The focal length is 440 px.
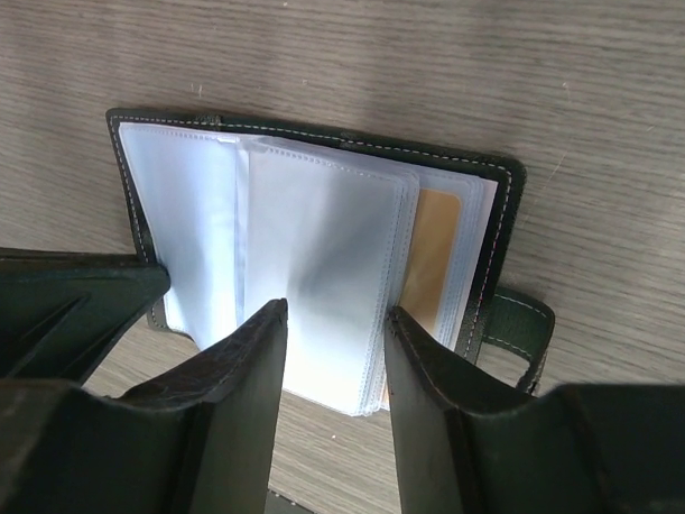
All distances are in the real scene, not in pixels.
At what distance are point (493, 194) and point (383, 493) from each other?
0.482ft

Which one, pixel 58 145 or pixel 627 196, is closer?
pixel 627 196

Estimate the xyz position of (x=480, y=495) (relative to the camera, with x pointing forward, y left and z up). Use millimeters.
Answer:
(57, -18, -31)

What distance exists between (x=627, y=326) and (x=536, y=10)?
93 millimetres

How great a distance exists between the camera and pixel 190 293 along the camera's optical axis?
0.19 m

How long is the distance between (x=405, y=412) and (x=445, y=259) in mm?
56

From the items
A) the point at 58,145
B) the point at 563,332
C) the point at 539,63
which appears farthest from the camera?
the point at 58,145

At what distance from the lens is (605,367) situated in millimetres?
137

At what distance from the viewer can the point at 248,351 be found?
98 mm

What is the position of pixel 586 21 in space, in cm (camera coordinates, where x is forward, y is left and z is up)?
(10.9, -6.1, 5.9)

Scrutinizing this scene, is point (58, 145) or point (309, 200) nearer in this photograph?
point (309, 200)

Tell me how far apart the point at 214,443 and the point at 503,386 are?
51 mm

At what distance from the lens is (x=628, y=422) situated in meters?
0.03

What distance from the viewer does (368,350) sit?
15.8 cm

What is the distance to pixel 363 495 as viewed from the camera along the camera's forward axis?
205mm

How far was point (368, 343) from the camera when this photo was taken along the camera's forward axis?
0.16 m

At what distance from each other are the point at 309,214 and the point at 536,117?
0.242 ft

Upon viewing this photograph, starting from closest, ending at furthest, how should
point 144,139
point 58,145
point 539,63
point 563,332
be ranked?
point 539,63 < point 563,332 < point 144,139 < point 58,145

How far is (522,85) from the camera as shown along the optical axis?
119 mm

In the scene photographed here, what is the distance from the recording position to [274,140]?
150 millimetres

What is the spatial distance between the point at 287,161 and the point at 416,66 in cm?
4.9

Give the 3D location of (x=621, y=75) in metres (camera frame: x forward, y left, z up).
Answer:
(0.110, -0.070, 0.046)
